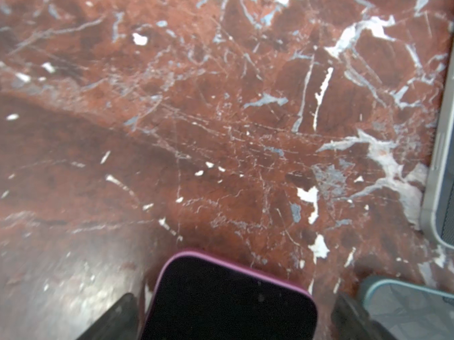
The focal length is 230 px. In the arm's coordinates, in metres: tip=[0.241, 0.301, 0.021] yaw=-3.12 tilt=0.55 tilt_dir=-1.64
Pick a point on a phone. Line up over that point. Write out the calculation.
Phone: pixel (231, 321)
Where the gripper would land: (229, 297)
Gap right in the image ≈ 0.001 m
Gap up in the image ≈ -0.009 m
Image right, in the arm's axes = (cos(yaw), sin(yaw)) = (cos(-3.12), sin(-3.12)) = (-1.000, -0.022)
Image up, in the arm's axes = (-sin(yaw), cos(yaw)) = (0.022, -1.000)
Move = gap right × image right + gap up × image up = 0.001 × (-1.000, -0.022) + (-0.009) × (0.022, -1.000) = (-0.001, 0.009) m
Goal = tip + move = (0.241, 0.301) + (-0.001, 0.009) = (0.240, 0.310) m
Length of the move = √((-0.001)² + 0.009²) = 0.009 m
Lined up already (within 0.02 m)? 0.009 < 0.02, so yes
